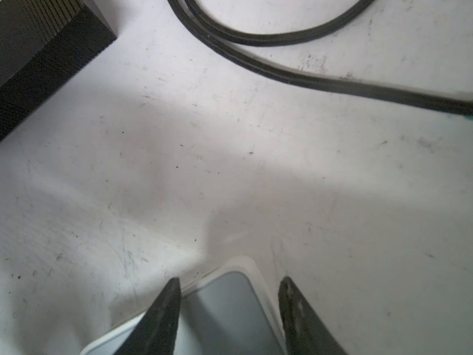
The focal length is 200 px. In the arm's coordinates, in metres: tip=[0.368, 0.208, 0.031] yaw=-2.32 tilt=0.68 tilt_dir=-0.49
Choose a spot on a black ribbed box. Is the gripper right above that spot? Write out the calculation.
Black ribbed box: at (38, 38)
Spot straight below the gripper: (236, 274)
Offset right in the picture ≈ -0.131 m
Offset up in the picture ≈ 0.144 m
Picture right, in the arm's axes = (cos(yaw), sin(yaw)) = (cos(-2.32), sin(-2.32)) = (-0.681, -0.732)
Picture up, in the arm's axes = (-sin(yaw), cos(yaw)) = (0.732, -0.681)
Move = offset right · picture right + offset up · picture up = -0.131 · (-0.681, -0.732) + 0.144 · (0.732, -0.681) = (0.195, -0.002) m
Goal = tip + move = (0.368, 0.208) + (0.195, -0.002) = (0.563, 0.206) m
Distance to move = √(0.195² + (-0.002)²) = 0.195 m
Lined up (within 0.02 m)? 0.195 ≥ 0.02, so no
